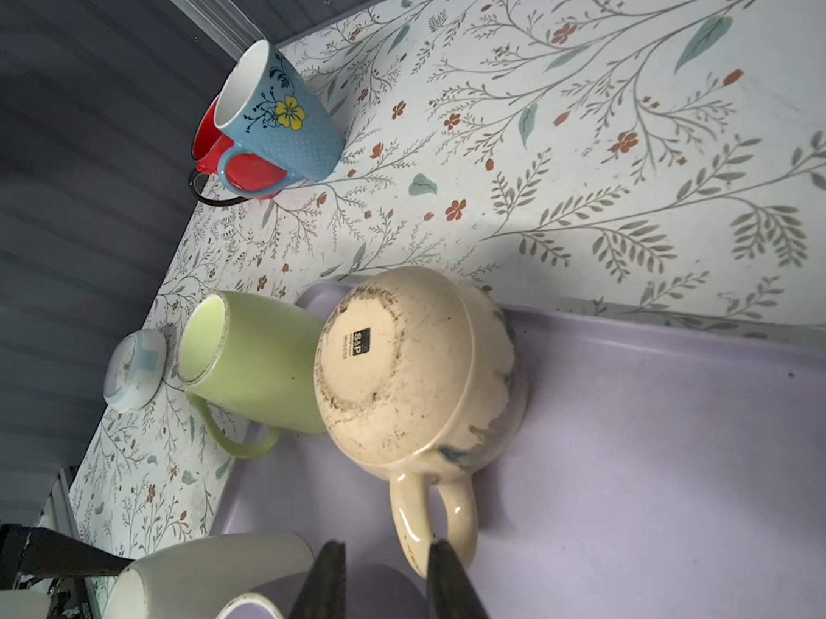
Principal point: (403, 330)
**Question:** Report the 3D vector pointing from the gripper's fingertips to the beige mug. Axes: x forward, y left, z up. Units: centimeters.
**Answer:** (6.7, -1.1, 3.2)

**Question:** How many centimeters is the small black sticker from the camera along each axis? The axes are x forward, y left, z up; give signed x, y, z.
**Answer:** (18.1, 1.1, -0.5)

